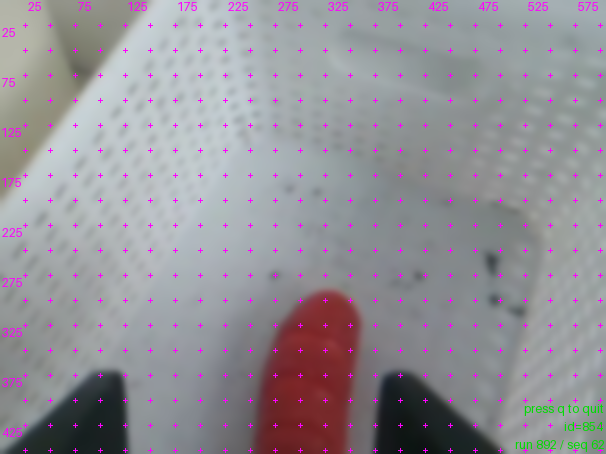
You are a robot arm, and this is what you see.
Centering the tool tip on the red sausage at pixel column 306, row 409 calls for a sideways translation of 1.6 cm to the right.
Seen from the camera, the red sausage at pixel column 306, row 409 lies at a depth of 18.7 cm.
